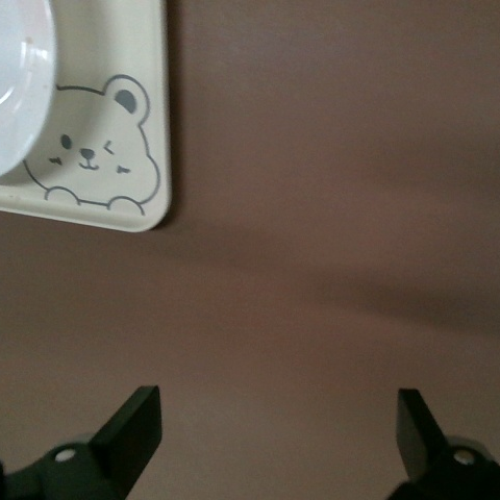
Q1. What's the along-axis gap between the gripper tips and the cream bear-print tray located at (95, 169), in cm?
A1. roughly 14.9 cm

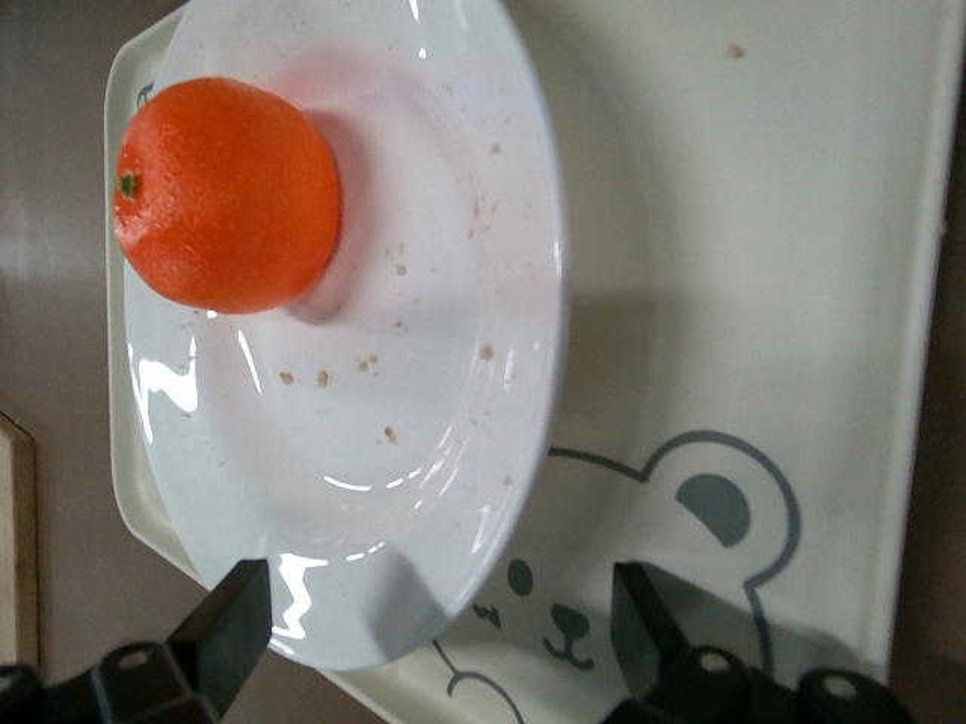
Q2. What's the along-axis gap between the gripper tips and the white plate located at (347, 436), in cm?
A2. roughly 3.0 cm

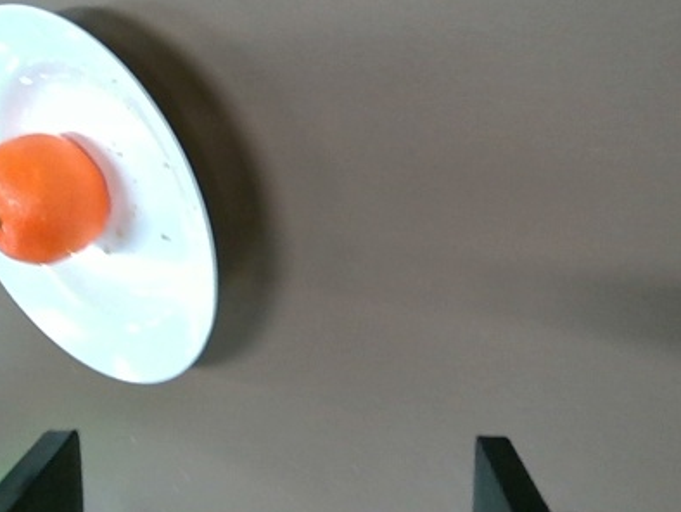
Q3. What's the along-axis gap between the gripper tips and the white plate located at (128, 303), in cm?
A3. roughly 23.3 cm

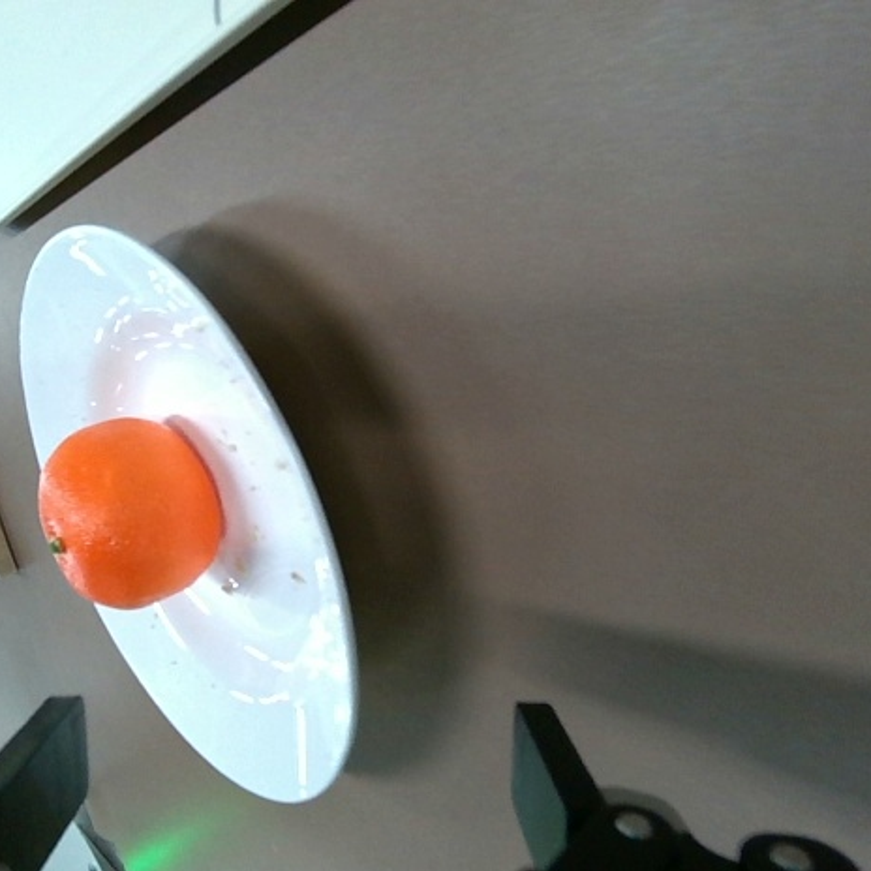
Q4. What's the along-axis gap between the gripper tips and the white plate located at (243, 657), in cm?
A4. roughly 13.2 cm

